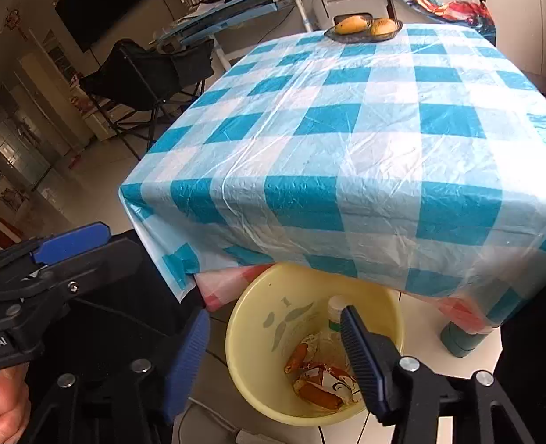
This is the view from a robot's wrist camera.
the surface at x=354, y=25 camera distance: 39 centimeters
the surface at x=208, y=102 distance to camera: 37 centimeters
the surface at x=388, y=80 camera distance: 25 centimeters
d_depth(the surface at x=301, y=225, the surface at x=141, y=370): 15 centimeters
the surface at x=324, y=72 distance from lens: 31 centimeters
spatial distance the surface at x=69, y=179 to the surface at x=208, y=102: 289 centimeters
